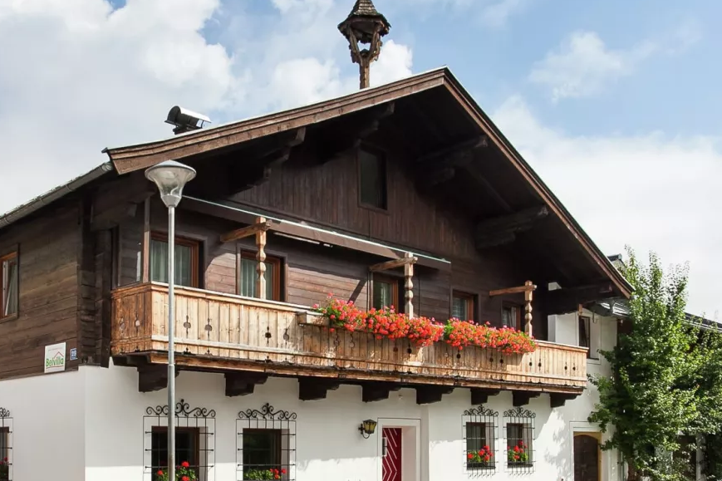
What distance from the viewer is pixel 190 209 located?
1607 centimetres

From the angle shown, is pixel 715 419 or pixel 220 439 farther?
pixel 715 419

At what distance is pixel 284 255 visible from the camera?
18.0 meters

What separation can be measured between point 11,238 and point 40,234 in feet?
4.11

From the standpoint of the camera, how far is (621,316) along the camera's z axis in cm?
2693

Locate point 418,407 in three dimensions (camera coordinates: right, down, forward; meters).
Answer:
(1.22, 3.60, 20.44)

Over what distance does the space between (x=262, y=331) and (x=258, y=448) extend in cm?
266

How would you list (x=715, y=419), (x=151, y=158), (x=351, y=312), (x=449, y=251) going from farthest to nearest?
(x=715, y=419), (x=449, y=251), (x=351, y=312), (x=151, y=158)

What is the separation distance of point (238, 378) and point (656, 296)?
543 inches

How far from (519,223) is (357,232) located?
4679 millimetres

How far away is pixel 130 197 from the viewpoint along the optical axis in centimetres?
1437

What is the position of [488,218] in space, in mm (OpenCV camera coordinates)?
(2968, -492, 22930)

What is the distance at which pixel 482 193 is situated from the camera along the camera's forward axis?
22475 millimetres

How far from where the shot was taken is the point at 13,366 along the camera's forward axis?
16.4m

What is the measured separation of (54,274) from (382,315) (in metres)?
5.91

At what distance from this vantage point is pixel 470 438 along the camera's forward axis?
21.7 meters

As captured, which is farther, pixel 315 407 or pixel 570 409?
pixel 570 409

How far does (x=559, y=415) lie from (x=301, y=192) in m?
9.84

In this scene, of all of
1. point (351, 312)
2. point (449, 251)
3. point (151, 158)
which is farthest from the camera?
point (449, 251)

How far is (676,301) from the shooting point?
25.4 metres

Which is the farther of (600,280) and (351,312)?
(600,280)

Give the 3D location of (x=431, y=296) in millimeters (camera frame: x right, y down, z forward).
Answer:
(1547, 1244, 21285)

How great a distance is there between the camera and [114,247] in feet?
49.6
